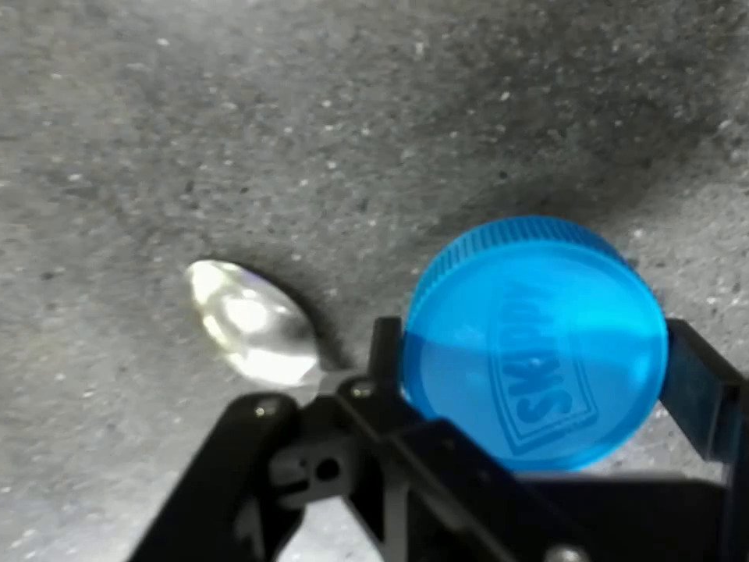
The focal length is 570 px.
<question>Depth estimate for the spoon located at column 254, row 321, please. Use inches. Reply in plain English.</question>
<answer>The spoon located at column 254, row 321 appears at a camera distance of 7.9 inches.</answer>
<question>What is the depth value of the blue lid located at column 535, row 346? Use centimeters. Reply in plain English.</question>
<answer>The range from the camera to the blue lid located at column 535, row 346 is 15.1 centimeters.</answer>
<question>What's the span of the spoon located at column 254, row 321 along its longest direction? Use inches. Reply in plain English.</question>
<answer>The estimated length of the spoon located at column 254, row 321 is 2.2 inches.</answer>
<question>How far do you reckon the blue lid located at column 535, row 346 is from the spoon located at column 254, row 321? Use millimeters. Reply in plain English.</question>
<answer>A string stretched from the blue lid located at column 535, row 346 to the spoon located at column 254, row 321 would measure 101 millimeters.</answer>
